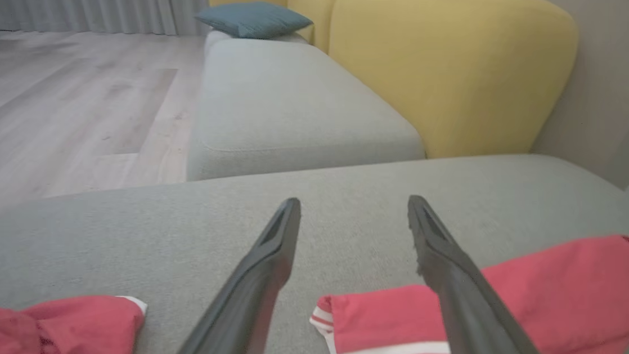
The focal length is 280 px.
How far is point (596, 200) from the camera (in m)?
0.487
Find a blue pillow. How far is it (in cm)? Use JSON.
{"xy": [252, 18], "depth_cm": 142.4}
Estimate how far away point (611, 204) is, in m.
0.483
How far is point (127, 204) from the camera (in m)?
0.347
